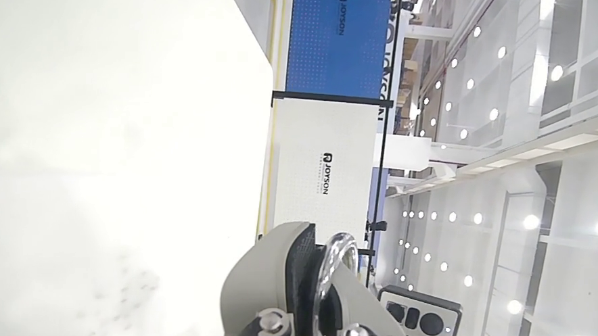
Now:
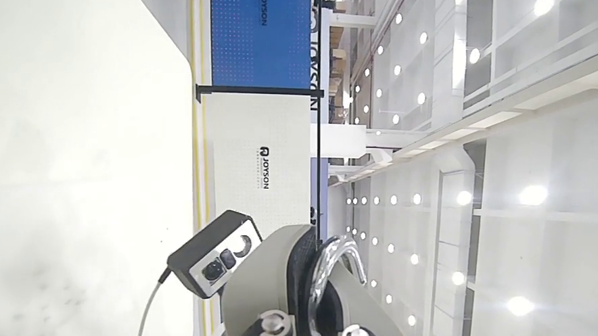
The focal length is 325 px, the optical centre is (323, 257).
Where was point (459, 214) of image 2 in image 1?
[524, 239]
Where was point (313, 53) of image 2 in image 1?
[386, 63]
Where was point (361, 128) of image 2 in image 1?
[426, 140]
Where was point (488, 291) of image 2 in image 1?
[548, 325]
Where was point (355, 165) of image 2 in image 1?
[416, 178]
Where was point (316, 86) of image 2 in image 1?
[385, 97]
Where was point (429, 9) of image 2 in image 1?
[510, 23]
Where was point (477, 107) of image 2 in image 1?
[555, 127]
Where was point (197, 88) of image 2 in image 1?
[272, 92]
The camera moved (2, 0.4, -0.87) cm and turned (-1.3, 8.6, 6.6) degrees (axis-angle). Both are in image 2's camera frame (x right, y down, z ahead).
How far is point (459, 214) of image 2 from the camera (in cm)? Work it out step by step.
Same point in image 1: (524, 239)
Lens distortion: small
Without the rotation = (524, 239) rotated by (1.3, -8.6, -6.6) degrees = (459, 215)
Shift in y = 215 - 214 = 1 px, too small to triangulate
Estimated depth ≈ 792.7 cm
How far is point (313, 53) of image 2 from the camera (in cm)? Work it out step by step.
Same point in image 1: (386, 63)
Lens distortion: small
Without the rotation = (386, 63) rotated by (1.3, -8.6, -6.6) degrees = (314, 52)
Shift in x = 314 - 313 = 1 px, too small to triangulate
Estimated depth ≈ 295.5 cm
